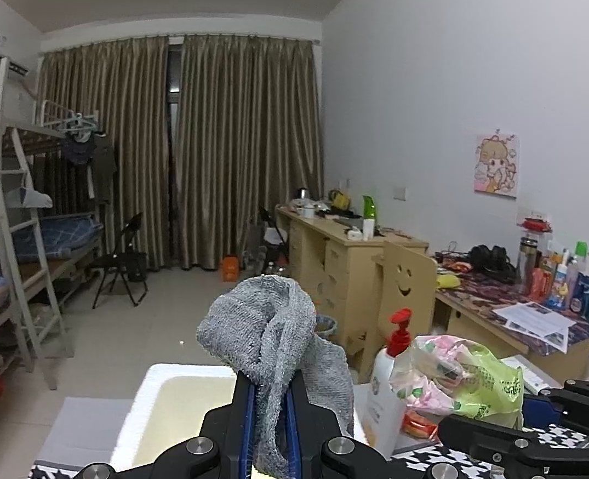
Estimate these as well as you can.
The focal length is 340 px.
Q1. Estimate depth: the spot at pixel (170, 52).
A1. around 333.8 centimetres

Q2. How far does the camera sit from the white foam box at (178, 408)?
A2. around 26.1 centimetres

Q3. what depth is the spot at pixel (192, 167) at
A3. around 355.7 centimetres

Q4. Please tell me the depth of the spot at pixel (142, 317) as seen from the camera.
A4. around 239.6 centimetres

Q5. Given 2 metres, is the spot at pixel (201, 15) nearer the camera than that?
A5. no

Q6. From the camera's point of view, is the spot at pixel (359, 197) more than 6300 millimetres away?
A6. no

